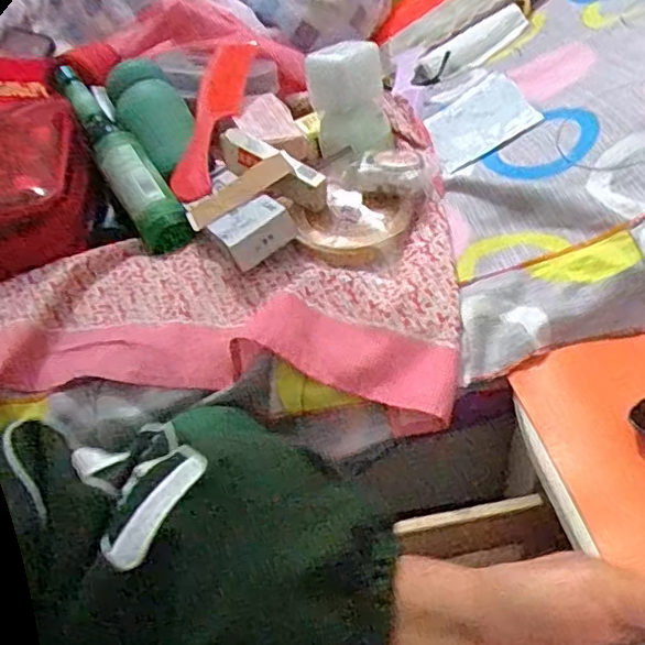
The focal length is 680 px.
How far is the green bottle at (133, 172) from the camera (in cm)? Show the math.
Opposite edges: (63, 65), (178, 249)
Actual span: about 22.2 cm
Span in the image = sqrt((178 - 63)^2 + (249 - 65)^2) = 217 px
Depth = focal length * actual span / span in the image = 680 * 22.2 / 217 = 69.6 cm
